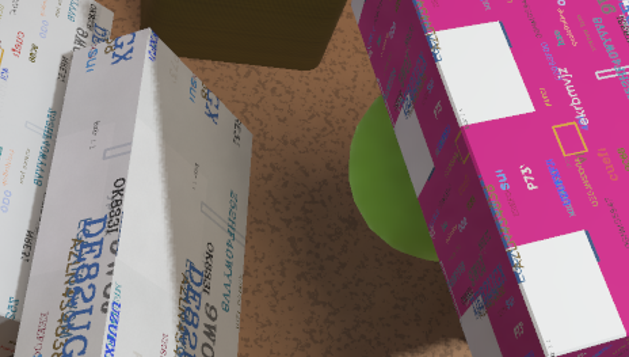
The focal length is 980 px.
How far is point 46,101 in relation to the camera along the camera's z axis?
1.428 ft

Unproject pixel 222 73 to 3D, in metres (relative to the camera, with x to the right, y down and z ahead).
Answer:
(-0.051, -0.058, 0.549)

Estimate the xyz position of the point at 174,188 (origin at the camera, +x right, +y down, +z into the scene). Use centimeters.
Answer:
(-5.9, 0.4, 41.8)

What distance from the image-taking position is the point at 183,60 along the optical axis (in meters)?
0.547

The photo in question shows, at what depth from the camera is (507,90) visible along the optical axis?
305mm

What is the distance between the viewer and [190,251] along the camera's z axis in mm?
419

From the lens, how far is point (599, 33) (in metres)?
0.319

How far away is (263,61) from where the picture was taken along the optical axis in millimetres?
556

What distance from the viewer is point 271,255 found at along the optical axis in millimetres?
497

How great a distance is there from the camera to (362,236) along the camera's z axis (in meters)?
0.517

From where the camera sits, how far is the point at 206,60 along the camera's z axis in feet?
1.809
